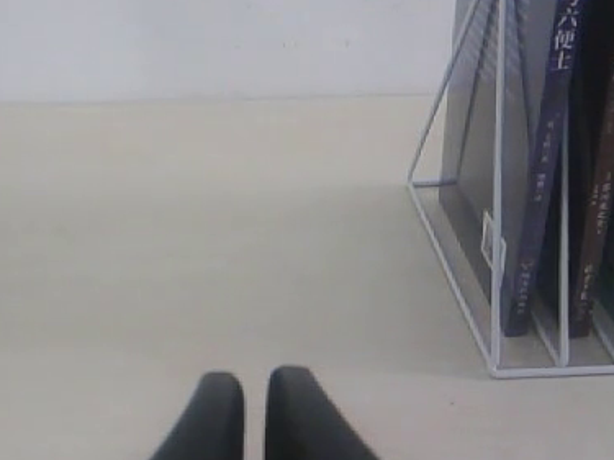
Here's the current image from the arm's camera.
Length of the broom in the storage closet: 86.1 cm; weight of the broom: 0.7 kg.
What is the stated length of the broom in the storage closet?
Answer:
The stated length of the broom is 86.1 cm.
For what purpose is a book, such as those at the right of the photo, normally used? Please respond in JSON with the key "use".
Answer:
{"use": "reading"}
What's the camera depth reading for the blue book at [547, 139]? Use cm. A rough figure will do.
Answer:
38
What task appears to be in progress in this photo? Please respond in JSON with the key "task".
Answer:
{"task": "a gripper is facing a tabletop with a rack of books, possibly to pick up or shelve a book"}
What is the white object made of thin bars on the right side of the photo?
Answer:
It is a wire rack that is holding books upright.
